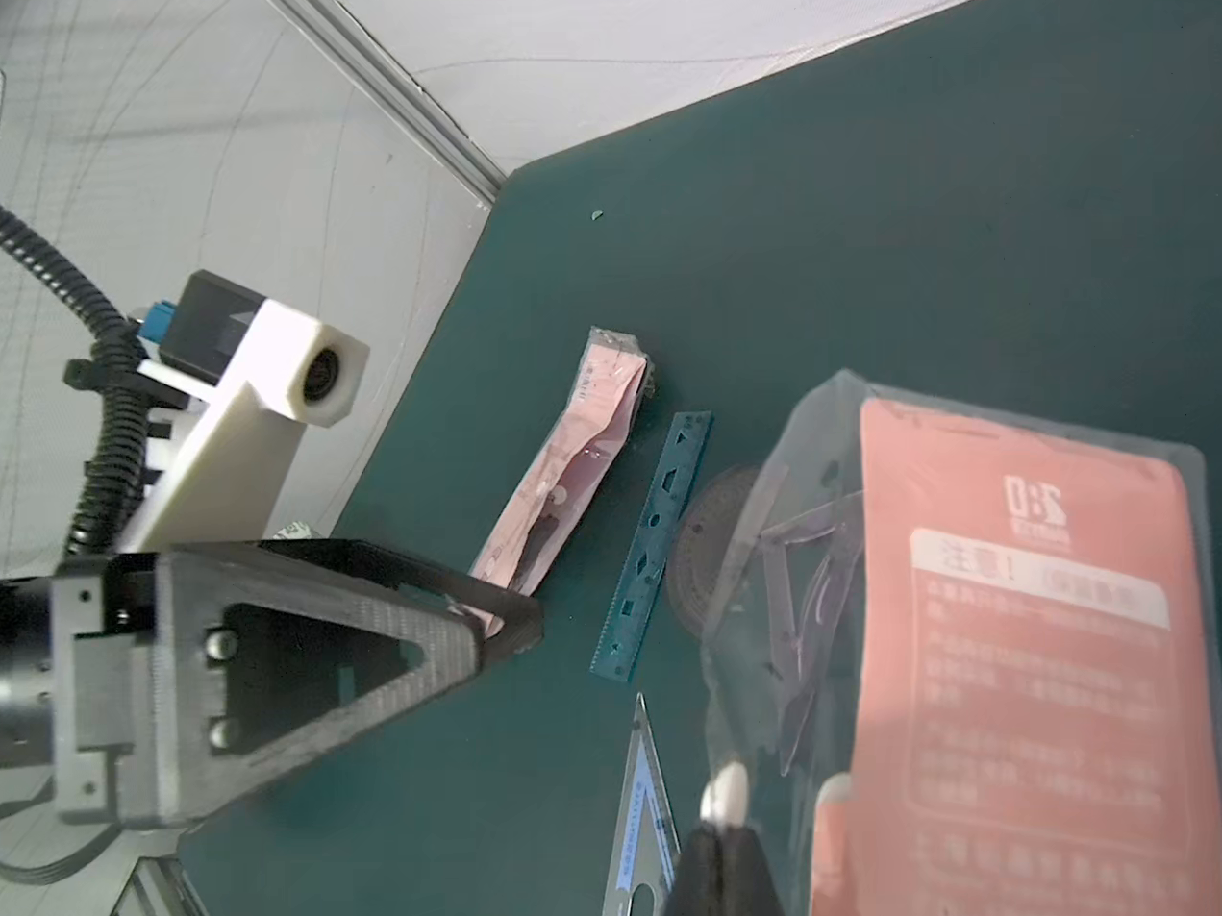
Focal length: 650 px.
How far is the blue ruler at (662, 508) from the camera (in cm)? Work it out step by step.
Real size ≈ 16.2 cm
Edges: (608, 678), (693, 413)
Apparent size = sqrt((693 - 608)^2 + (678 - 413)^2) = 278 px
Depth = focal length * real size / apparent size = 650 * 16.2 / 278 = 37.9 cm
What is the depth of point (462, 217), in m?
0.74
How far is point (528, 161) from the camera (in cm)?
73.7
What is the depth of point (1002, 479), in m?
0.15
